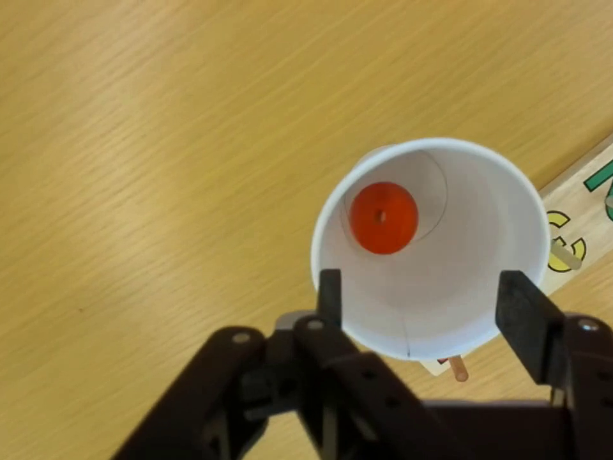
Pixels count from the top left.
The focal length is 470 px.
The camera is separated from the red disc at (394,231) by 247 millimetres.
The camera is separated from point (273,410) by 117 millimetres.
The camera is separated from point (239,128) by 271 millimetres.
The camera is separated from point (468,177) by 227 millimetres.
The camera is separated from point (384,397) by 88 millimetres.
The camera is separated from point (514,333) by 148 millimetres.
